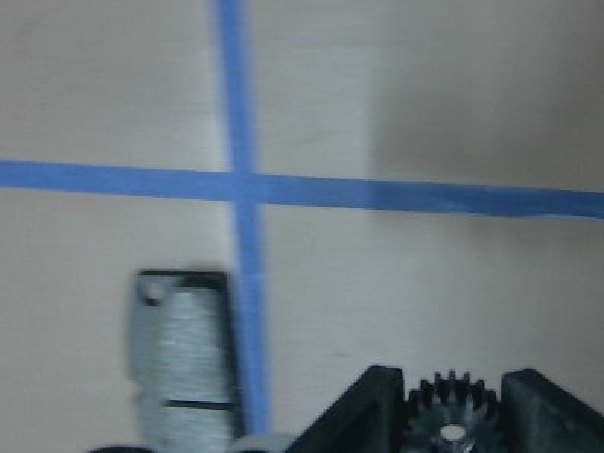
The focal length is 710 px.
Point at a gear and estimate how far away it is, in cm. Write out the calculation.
Pixel: (452, 437)
Opposite edges: (404, 442), (498, 427)
Apparent size = √((498 - 404)² + (442 - 427)²) = 95 px
Physical size ≈ 1.9 cm
Distance = focal length × physical size / apparent size = 710 × 1.9 / 95 = 14.2 cm
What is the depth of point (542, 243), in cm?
22.7
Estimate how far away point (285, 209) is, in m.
0.23
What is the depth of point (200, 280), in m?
0.24
